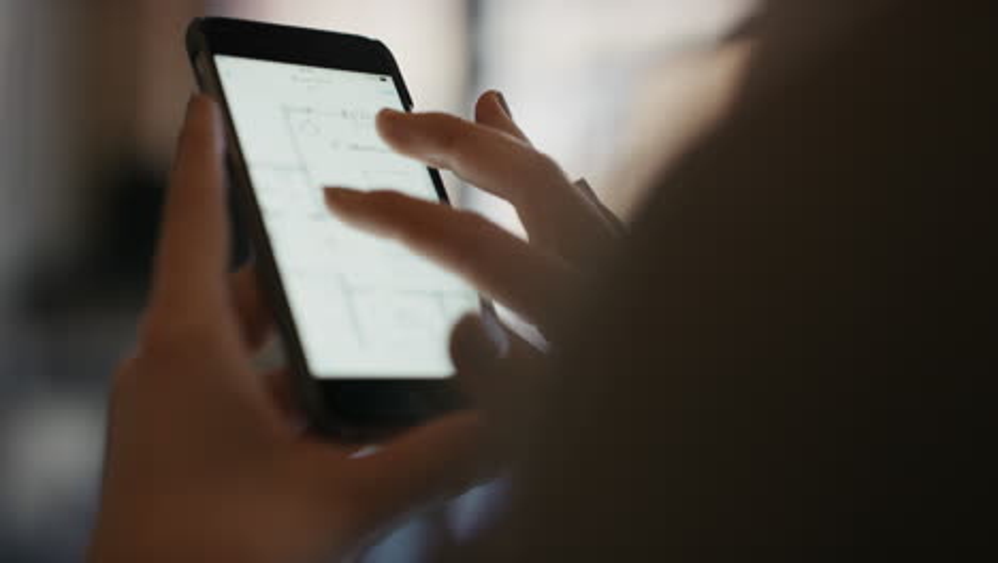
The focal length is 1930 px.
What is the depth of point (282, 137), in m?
0.609
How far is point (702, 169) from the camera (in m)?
0.361
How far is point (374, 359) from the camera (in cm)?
57.8
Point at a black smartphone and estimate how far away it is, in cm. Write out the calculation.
Position in the image: (308, 250)
Edges: (265, 24), (401, 425)
Apparent size = √((401 − 265)² + (425 − 24)²) = 423 px
Real size ≈ 13.0 cm
Distance from the camera = focal length × real size / apparent size = 1930 × 13.0 / 423 = 59.3 cm
